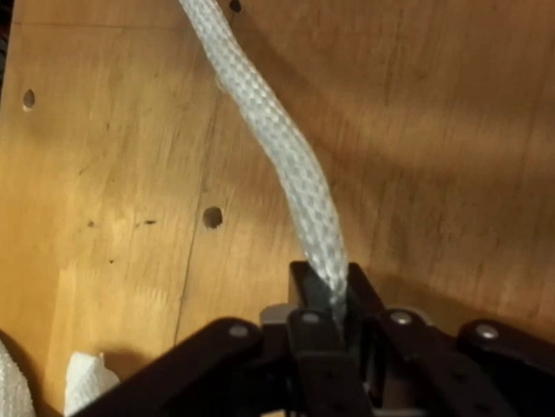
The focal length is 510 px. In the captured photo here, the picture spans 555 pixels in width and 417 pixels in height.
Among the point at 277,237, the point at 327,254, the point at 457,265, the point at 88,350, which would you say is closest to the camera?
the point at 327,254

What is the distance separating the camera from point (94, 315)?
0.806ft

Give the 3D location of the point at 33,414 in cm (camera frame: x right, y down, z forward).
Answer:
(-12.3, 10.4, 24.7)

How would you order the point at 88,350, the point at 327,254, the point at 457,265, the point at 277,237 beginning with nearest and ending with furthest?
the point at 327,254 → the point at 457,265 → the point at 277,237 → the point at 88,350

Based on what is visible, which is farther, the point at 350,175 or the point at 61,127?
the point at 61,127

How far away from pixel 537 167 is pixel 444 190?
0.03 meters

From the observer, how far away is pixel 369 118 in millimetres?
195

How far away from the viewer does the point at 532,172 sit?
0.17 metres

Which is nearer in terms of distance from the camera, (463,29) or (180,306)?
(463,29)

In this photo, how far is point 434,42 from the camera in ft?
0.61

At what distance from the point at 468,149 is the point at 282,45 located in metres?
0.08

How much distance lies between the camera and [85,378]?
0.21m

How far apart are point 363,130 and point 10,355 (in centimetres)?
21.1

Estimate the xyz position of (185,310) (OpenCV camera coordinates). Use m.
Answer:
(-0.041, 0.045, 0.225)

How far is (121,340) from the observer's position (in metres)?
0.24

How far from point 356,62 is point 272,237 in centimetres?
7.4

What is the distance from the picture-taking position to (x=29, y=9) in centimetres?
27.0

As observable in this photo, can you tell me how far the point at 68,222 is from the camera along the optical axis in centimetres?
25.4

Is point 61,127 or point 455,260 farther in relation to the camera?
point 61,127

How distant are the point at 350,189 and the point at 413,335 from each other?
8.3cm

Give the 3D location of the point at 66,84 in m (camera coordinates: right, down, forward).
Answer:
(-0.109, -0.064, 0.258)

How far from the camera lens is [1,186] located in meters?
0.28

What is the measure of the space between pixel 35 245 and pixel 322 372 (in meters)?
0.22
